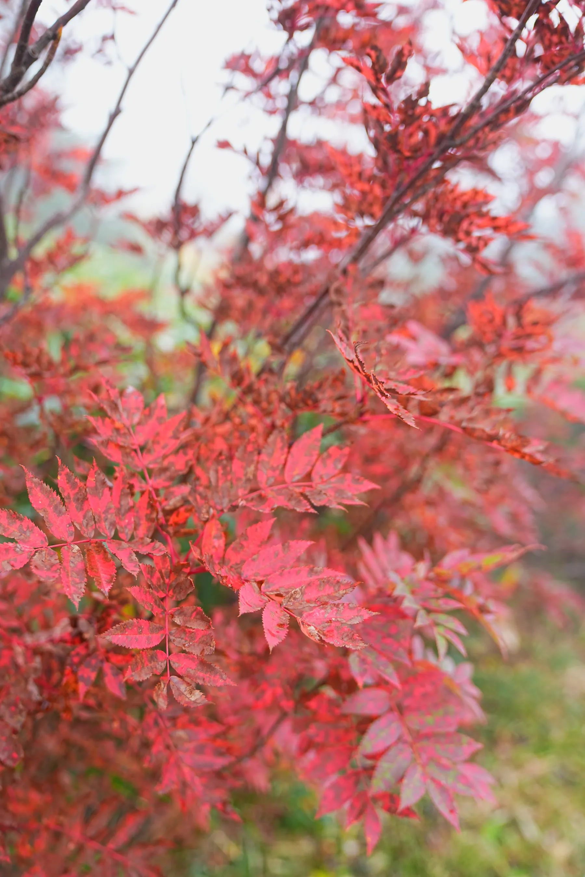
- the red leaflet near 49,508 real-world length: 0.047 metres
